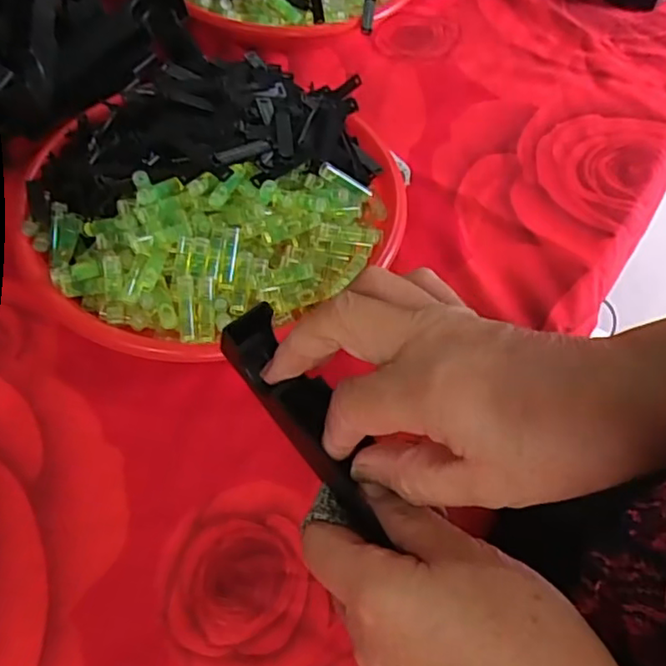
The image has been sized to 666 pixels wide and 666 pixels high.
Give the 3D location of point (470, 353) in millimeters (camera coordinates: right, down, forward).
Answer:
(50, 7, 227)

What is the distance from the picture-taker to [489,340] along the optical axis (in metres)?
0.234

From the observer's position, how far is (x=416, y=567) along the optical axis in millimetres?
225

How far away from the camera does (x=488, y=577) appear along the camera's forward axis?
0.220 metres

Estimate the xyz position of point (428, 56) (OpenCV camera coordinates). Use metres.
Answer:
(0.087, -0.251, 0.560)

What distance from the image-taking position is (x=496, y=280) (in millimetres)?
422

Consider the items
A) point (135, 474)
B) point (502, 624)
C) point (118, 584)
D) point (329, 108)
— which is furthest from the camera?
point (329, 108)

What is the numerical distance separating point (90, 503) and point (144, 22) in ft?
1.190

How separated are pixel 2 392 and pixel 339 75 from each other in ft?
1.249

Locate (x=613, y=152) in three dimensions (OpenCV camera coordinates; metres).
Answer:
(0.227, -0.146, 0.501)

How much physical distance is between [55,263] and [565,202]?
364 millimetres

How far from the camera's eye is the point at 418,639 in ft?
0.704

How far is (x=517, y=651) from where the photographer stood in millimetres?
205

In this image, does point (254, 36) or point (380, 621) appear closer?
point (380, 621)

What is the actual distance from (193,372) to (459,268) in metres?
0.192

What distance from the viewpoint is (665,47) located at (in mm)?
590

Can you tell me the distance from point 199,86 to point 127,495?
0.267 m

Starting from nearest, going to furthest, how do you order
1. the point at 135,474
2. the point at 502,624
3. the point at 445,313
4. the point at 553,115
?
the point at 502,624 → the point at 445,313 → the point at 135,474 → the point at 553,115

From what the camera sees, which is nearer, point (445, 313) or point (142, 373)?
point (445, 313)

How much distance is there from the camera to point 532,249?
1.420 feet

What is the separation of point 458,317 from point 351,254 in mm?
160

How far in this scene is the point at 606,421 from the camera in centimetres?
21.7

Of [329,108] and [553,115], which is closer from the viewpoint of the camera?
[329,108]
